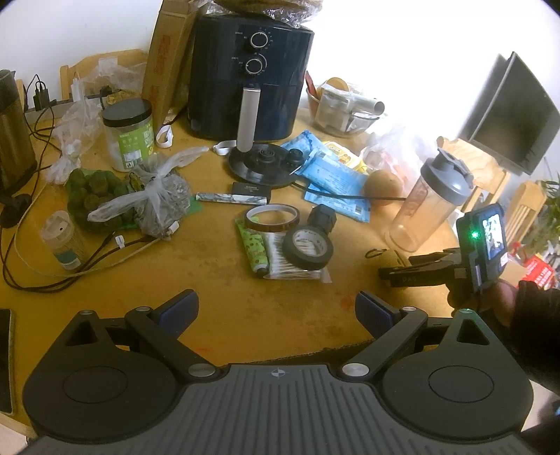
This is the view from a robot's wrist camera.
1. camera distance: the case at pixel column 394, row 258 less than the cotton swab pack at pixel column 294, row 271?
no
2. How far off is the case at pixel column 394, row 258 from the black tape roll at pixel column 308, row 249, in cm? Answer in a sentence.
The segment joining the black tape roll at pixel column 308, row 249 and the case at pixel column 394, row 258 has a length of 14.3 centimeters.
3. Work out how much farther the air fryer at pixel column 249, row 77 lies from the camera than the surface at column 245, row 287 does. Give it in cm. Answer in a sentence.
From the viewpoint, the air fryer at pixel column 249, row 77 is farther than the surface at column 245, row 287 by approximately 7.6 centimeters.
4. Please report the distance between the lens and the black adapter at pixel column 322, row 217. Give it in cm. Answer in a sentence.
Looking through the camera, the black adapter at pixel column 322, row 217 is about 33.7 centimeters away.
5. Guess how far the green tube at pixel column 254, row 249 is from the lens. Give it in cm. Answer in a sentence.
Relative to the camera, the green tube at pixel column 254, row 249 sits at a depth of 29.5 centimeters.
